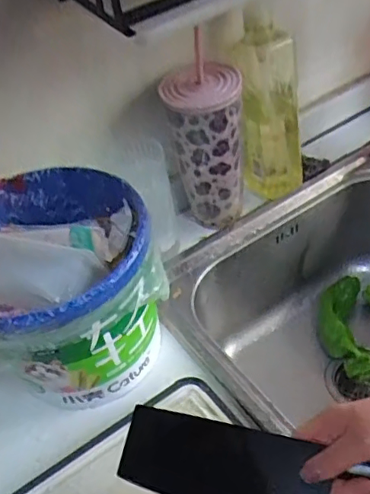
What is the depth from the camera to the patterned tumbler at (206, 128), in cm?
71.8
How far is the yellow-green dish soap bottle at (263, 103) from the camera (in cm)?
73.4
